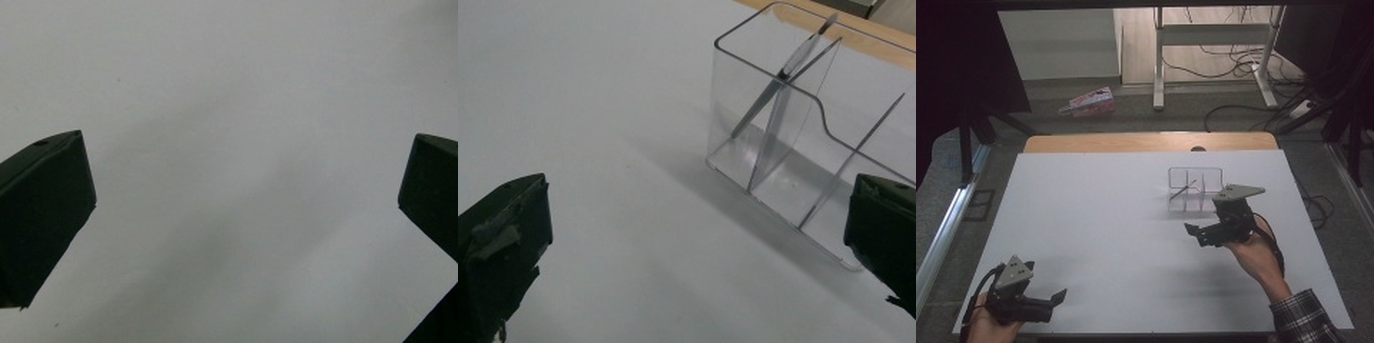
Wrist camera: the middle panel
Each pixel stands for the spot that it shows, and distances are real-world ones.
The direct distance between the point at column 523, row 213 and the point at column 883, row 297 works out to 20.6 cm.
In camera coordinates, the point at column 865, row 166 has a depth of 13.9 cm.
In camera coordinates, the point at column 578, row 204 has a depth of 22.2 cm.
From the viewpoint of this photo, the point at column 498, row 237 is 6.4 cm away.
